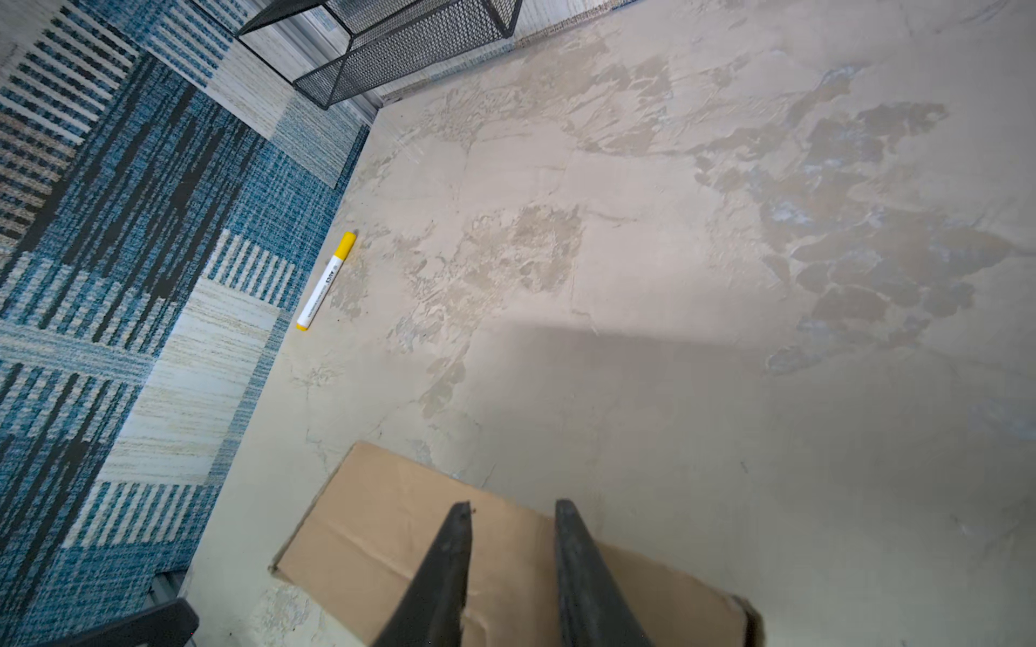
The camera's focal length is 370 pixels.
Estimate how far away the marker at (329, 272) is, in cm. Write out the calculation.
Actual size ≈ 13.9 cm
Edges: (299, 329), (352, 232)
Apparent size = √((352 - 299)² + (329 - 232)²) = 111 px
Distance from the camera = focal length × actual size / apparent size = 370 × 13.9 / 111 = 46.3 cm
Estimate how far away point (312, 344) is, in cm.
47.1
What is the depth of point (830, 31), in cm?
25.6
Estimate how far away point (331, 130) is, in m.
0.619
